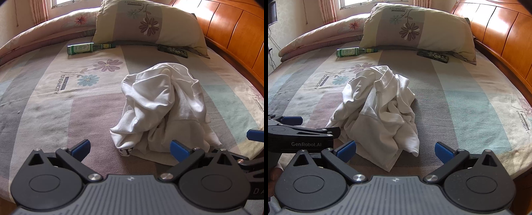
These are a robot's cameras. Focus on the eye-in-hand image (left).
- So how far away from us is the dark flat case at pixel (173, 51) in this picture, in cm?
- Roughly 54.9 cm.
- Compared with the green bottle at pixel (86, 48), is the point at (116, 161) farther from the camera?
- No.
- From this vantage point, how far off is the point at (152, 36), in cm?
- Roughly 54.2 cm.
- Please report the distance between the lens and the crumpled white garment at pixel (163, 109). Answer in cm.
- Roughly 18.8 cm.
- Can you tell how far the large flowered pillow at pixel (148, 24) is from the camera, in cm?
- Roughly 50.7 cm.
- Could you check which is nearer to the camera, the point at (55, 30) or the point at (98, 66)?
- The point at (98, 66).
